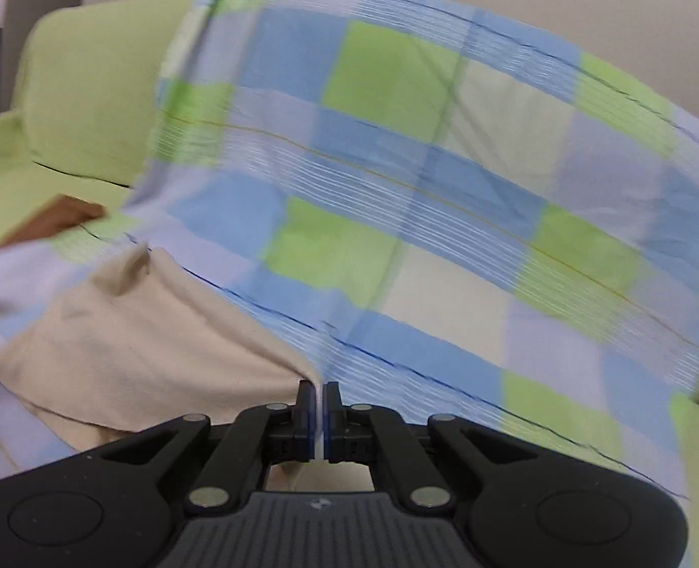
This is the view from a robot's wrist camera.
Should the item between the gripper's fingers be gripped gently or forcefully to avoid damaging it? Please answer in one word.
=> Gently
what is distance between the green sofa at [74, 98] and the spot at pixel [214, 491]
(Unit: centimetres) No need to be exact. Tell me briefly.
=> Straight line: 102 centimeters.
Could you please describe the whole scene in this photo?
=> A black gripper at the bottom of the view is holding a piece of beige cloth. Behind it, a checked fabric in blue, green, lavender and off-white is draped over what looks like a light green sofa. Part of a brown object can be seen at the left edge.
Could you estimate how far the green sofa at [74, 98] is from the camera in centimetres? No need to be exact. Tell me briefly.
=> Looks like 67 centimeters.
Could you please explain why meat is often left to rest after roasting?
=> Resting helps the meat keep more of its juices when it is sliced.
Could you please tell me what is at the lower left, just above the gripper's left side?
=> A piece of beige cloth
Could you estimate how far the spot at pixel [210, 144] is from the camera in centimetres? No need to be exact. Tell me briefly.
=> Estimated at 55 centimeters.
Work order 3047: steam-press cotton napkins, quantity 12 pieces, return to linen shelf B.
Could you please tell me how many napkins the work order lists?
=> 12 pieces
